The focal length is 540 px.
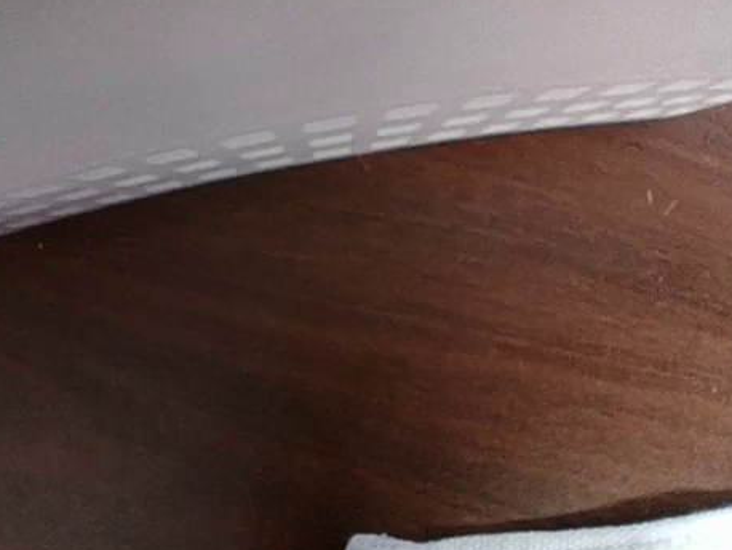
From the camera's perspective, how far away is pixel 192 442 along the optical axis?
10.6 cm

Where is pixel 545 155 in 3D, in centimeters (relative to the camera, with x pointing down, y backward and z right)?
(-2.7, -11.7, 4.1)

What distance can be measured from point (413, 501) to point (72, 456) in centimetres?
7.7

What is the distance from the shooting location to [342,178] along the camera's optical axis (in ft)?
0.380

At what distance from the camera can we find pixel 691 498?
104 mm

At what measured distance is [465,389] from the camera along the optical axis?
4.26 inches

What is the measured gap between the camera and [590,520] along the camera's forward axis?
10.3 centimetres

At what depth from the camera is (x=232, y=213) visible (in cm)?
11.4

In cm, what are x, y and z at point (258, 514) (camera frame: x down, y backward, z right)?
(5.0, -10.4, -2.2)

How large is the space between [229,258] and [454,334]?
5.0cm

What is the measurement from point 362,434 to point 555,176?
0.071m

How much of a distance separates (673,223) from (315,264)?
0.085 m

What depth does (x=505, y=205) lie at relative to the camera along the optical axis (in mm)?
115

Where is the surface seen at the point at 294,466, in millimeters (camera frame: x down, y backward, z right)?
(39, -105, -14)

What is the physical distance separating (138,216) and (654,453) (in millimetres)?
129

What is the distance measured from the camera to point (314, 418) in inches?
4.22

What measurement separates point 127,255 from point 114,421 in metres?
0.038

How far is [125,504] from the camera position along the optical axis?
10.3cm
